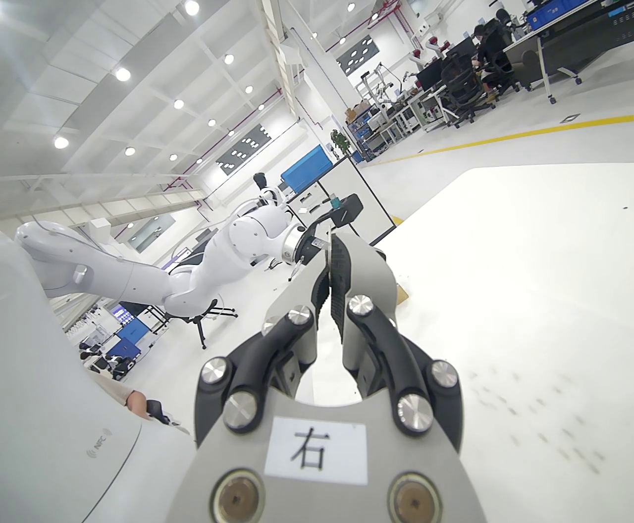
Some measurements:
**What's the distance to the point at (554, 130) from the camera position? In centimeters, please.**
187.1 cm

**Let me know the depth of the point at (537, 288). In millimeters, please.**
273 mm

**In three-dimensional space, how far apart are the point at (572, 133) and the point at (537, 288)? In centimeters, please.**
231.5 cm

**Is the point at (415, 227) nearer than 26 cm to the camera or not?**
nope

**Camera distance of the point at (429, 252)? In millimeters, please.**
474 mm

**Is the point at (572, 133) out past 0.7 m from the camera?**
yep

